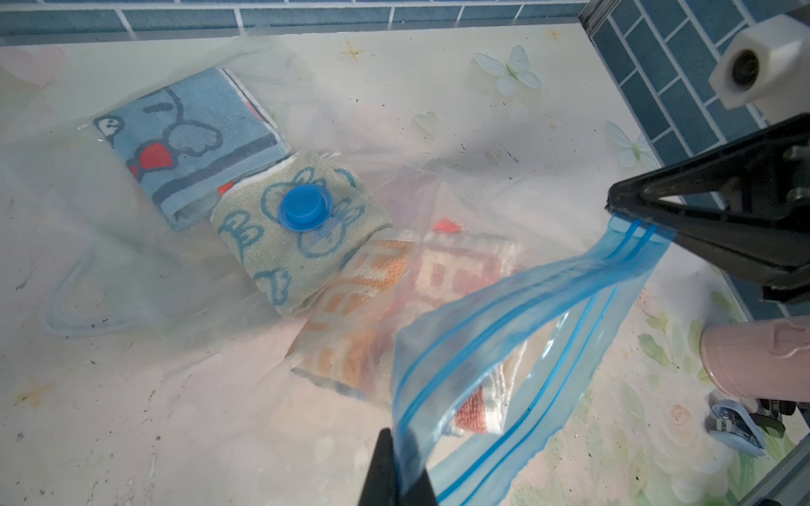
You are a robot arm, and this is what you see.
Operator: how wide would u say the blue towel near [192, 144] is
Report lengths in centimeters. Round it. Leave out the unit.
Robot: 14
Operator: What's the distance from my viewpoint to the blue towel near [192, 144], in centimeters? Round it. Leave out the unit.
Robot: 30
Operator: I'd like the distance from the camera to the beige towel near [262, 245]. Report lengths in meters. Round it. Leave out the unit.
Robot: 0.28
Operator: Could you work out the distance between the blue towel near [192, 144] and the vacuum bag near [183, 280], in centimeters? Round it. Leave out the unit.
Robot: 14
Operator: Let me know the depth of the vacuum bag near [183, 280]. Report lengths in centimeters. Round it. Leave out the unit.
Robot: 27
